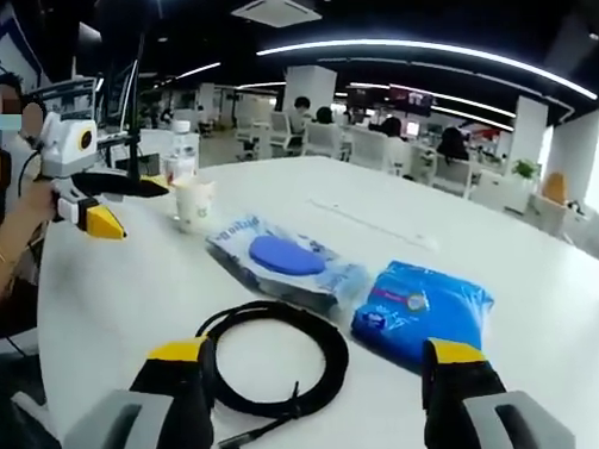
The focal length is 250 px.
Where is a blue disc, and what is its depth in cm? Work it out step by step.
Pixel: (285, 260)
Opposite edges: (250, 245), (324, 269)
Span in the image = √((324 - 250)² + (269 - 245)²) = 78 px
True span ≈ 10.6 cm
Depth = focal length × true span / span in the image = 250 × 10.6 / 78 = 34.0 cm
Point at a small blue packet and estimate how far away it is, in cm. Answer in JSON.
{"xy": [424, 310], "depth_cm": 21.3}
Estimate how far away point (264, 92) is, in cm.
508.1
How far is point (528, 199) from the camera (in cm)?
256.3
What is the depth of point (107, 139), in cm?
57.6
